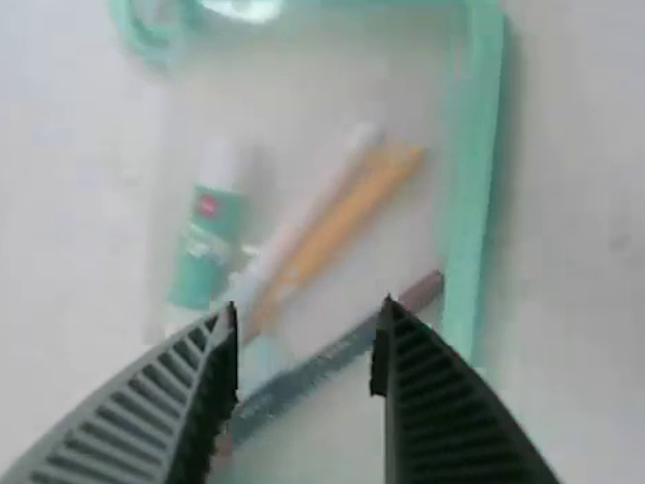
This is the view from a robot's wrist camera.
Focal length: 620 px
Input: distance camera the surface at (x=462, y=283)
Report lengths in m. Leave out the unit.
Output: 0.228
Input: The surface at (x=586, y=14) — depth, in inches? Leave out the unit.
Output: 8.7
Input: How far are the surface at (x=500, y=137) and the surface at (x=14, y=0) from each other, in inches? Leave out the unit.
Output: 9.7
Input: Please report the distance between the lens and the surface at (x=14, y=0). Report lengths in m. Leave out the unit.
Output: 0.303
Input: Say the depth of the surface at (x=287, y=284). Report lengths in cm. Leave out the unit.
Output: 25.7
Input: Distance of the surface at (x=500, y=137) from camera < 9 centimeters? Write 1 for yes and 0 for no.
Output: 0
